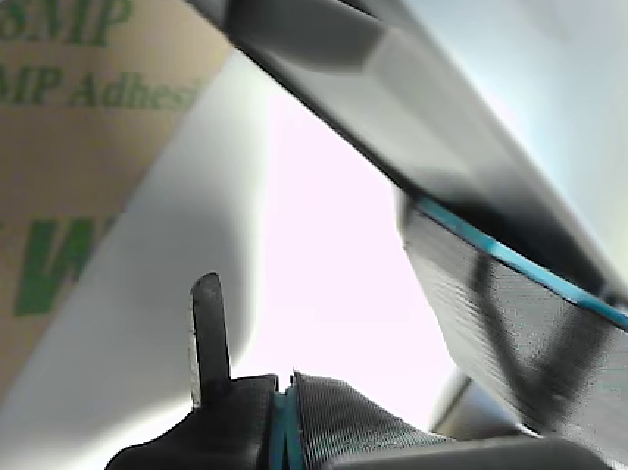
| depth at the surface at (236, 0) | 113 mm |
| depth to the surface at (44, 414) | 116 mm |
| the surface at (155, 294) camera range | 120 mm |
